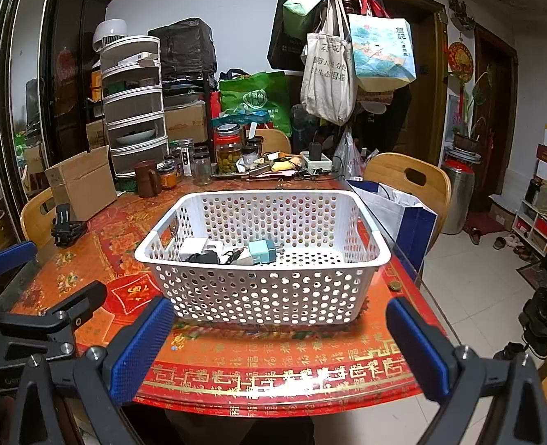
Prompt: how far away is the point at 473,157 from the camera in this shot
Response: 164.7 cm

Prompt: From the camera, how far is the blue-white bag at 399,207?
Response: 69.6 cm

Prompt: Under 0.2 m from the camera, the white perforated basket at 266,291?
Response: no

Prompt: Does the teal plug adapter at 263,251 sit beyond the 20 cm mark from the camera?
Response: yes

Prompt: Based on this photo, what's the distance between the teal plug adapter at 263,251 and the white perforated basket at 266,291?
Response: 15.8 cm

